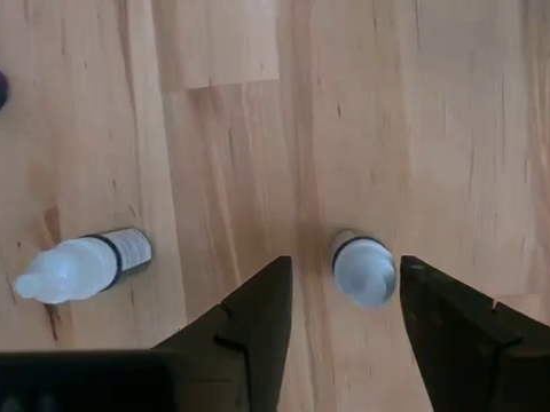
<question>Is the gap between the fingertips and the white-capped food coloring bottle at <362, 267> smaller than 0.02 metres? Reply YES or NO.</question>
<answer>YES.</answer>
